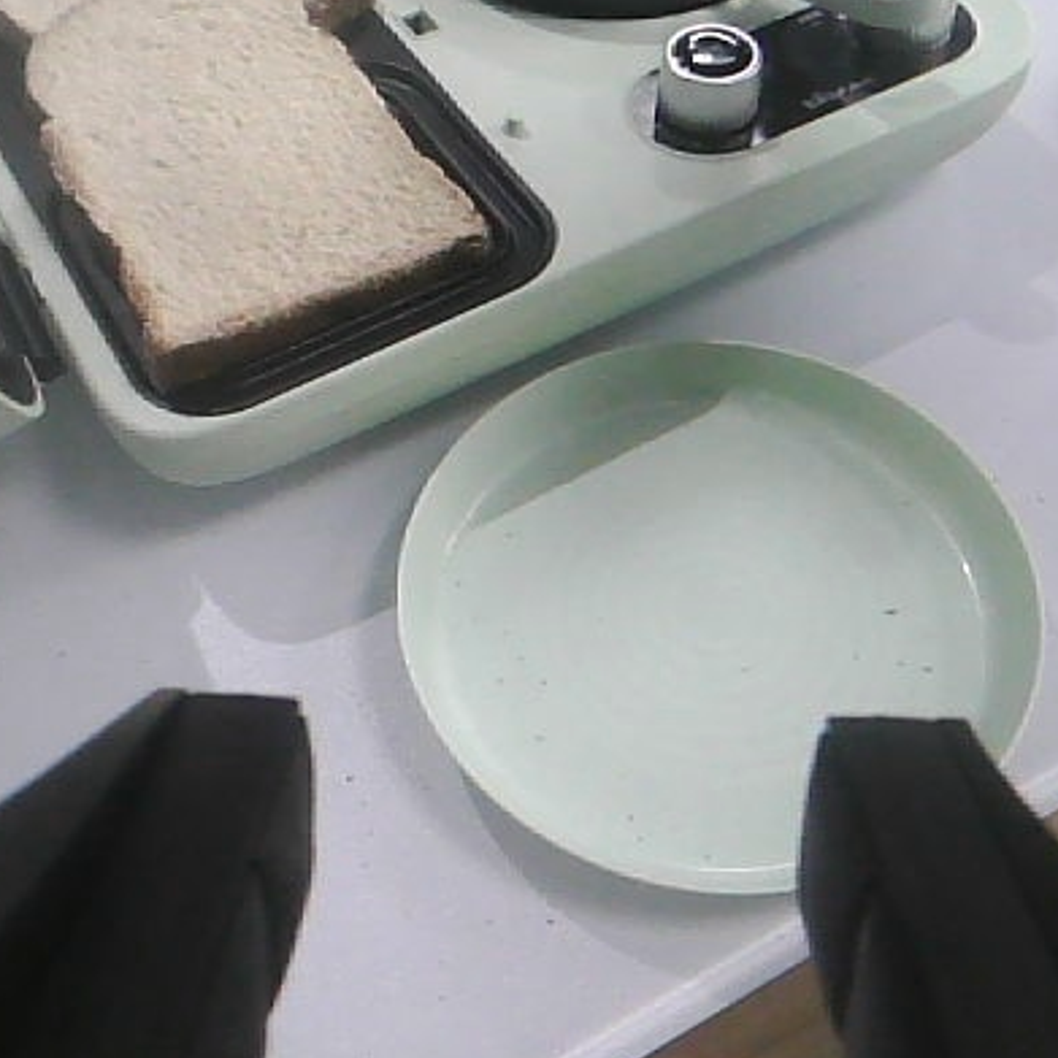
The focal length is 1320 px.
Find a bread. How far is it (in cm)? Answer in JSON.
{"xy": [263, 201], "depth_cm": 39.8}
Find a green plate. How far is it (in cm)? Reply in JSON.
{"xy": [685, 553], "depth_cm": 41.0}
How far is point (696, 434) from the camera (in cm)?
43.6
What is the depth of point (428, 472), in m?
0.435
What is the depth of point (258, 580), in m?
0.412
